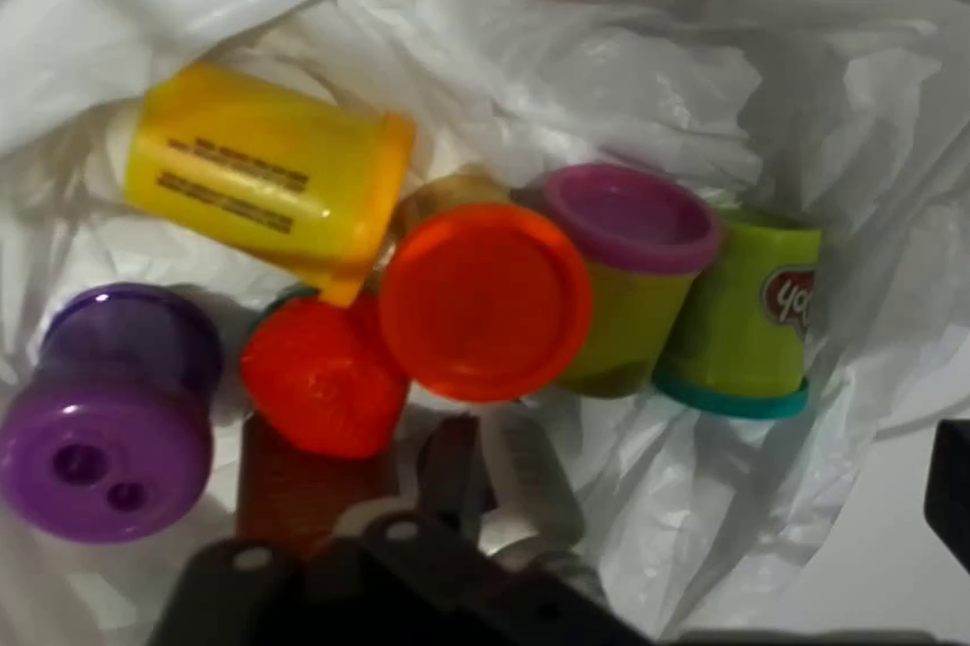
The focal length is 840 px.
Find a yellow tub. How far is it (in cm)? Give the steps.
Pixel: (254, 174)
Edge pixels: (130, 131), (390, 218)
Size in the image = √((390 - 130)² + (218 - 131)²) = 274 px
Real size ≈ 5.6 cm
Distance = focal length · real size / size in the image = 840 · 5.6 / 274 = 17.2 cm
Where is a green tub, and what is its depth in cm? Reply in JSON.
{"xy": [740, 309], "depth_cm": 23.4}
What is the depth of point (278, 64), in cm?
20.5
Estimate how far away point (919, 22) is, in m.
0.193
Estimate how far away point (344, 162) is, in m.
0.183
